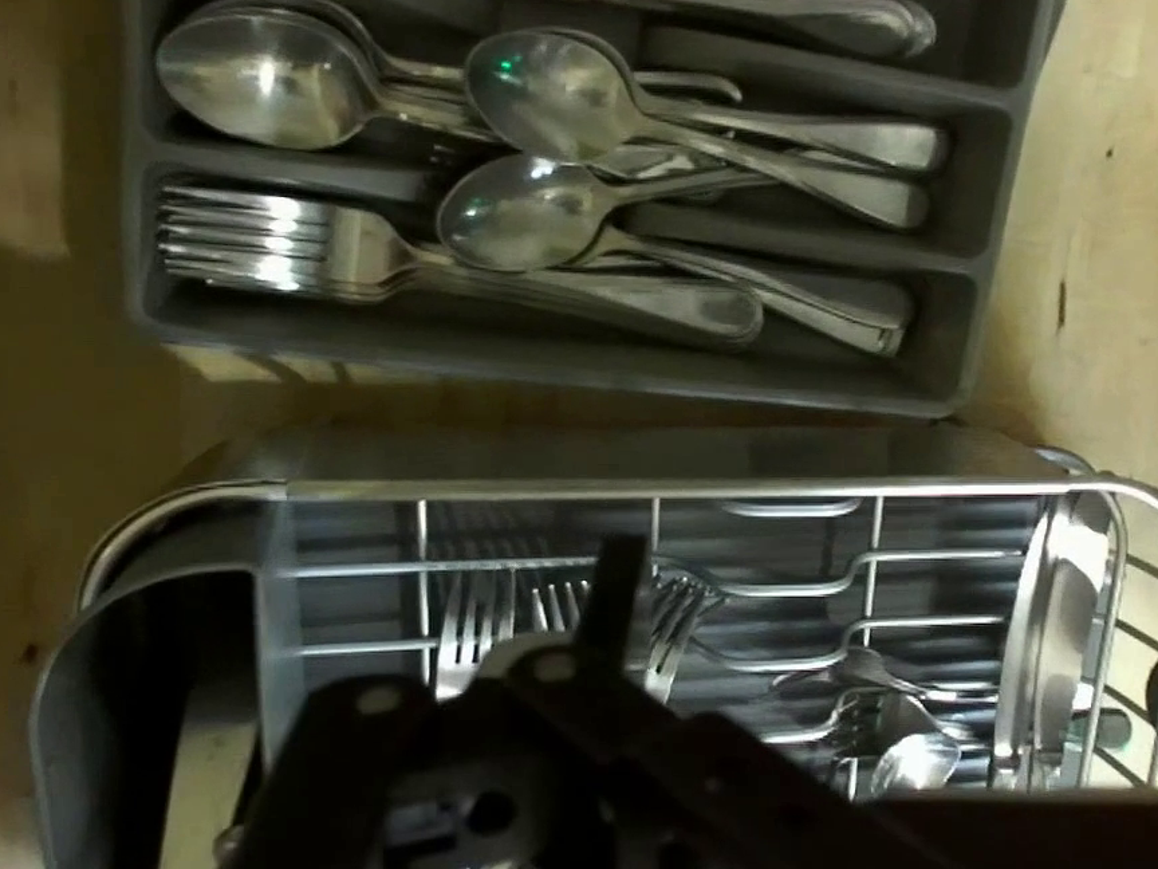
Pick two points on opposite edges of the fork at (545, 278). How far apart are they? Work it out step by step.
Physical span ≈ 21.3 cm
Opposite edges: (156, 229), (759, 305)
Span in pixels = √((759 − 156)² + (305 − 229)²) = 608 px
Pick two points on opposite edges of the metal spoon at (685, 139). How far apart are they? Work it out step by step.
Physical span ≈ 18.8 cm
Opposite edges: (466, 67), (924, 219)
Span in pixels = √((924 − 466)² + (219 − 67)²) = 483 px
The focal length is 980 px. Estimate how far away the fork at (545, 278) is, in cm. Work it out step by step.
Depth = focal length × physical span ÷ span in pixels = 980 × 21.3 ÷ 608 = 34.3 cm
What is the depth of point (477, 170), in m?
0.345
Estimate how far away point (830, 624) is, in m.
0.405
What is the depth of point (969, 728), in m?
0.427
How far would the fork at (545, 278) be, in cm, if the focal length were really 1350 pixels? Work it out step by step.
Depth = focal length × physical span ÷ span in pixels = 1350 × 21.3 ÷ 608 = 47.3 cm
